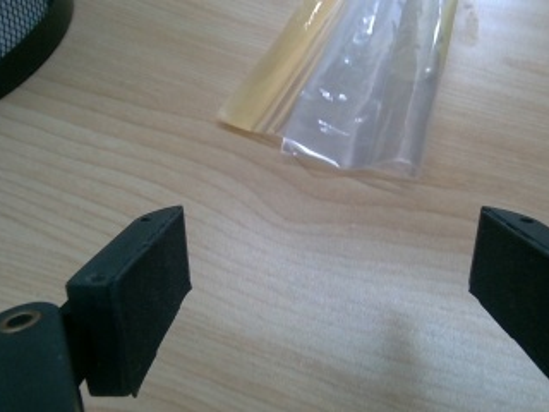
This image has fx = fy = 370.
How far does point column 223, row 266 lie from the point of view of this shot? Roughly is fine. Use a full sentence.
The camera is separated from point column 223, row 266 by 0.15 m.

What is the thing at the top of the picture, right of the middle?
clear and yellowish plastic, like a folded bag

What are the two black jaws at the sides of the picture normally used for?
gripping and picking things up

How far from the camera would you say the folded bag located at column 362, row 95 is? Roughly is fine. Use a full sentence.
From the viewpoint of this photo, the folded bag located at column 362, row 95 is 0.18 m away.

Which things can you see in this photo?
There is a piece of clear and yellowish plastic, part of a round black mesh object, and black gripper jaws over a light wood-grain surface.

